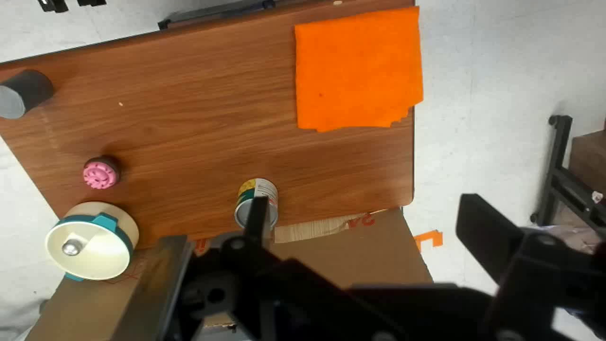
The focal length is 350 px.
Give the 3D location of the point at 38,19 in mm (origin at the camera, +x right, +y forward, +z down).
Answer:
(-825, 1076, -473)

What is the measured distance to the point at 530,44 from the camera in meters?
1.164

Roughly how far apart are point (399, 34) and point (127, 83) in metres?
0.363

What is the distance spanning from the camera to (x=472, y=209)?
15.0cm

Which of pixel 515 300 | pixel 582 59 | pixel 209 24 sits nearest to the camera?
pixel 515 300

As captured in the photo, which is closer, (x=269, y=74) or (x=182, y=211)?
(x=269, y=74)

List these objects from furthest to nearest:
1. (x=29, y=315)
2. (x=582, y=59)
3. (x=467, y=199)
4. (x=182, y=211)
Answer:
1. (x=29, y=315)
2. (x=582, y=59)
3. (x=182, y=211)
4. (x=467, y=199)

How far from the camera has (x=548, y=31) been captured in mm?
1144

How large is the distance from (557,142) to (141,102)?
4.769 ft

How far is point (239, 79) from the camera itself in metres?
0.471

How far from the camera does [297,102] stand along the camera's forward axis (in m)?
0.491

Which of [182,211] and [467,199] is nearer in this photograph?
[467,199]

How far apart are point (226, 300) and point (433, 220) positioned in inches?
61.54

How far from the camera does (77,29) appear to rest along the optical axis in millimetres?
1095

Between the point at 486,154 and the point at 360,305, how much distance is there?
1484 millimetres

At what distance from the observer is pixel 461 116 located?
1291mm

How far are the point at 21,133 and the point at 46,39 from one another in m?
0.831

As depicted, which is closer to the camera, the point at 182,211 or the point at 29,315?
the point at 182,211

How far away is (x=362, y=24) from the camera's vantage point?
43.6 centimetres

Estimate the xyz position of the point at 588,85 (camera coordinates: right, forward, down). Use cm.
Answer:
(101.4, 124.4, -31.2)

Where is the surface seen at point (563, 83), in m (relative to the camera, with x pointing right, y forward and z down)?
(0.921, 1.239, -0.315)

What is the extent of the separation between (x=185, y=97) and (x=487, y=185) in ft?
4.472

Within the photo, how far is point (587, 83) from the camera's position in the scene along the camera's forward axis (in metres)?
1.241
